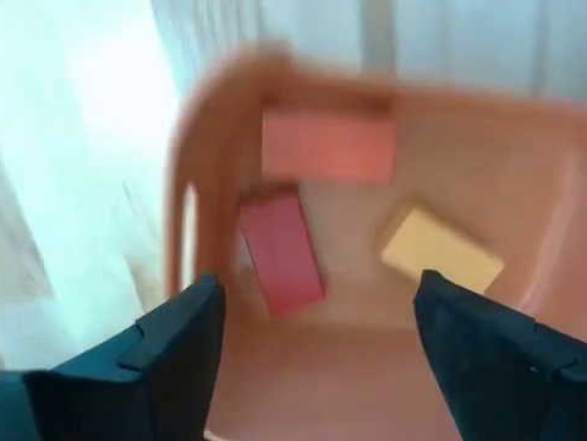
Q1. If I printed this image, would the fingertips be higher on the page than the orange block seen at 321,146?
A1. No.

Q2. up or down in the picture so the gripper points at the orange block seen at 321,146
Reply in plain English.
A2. Up.

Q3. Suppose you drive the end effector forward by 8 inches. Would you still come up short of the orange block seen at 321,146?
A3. No.

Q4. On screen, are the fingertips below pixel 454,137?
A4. Yes.

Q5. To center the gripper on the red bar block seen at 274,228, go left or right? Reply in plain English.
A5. Hmm, left.

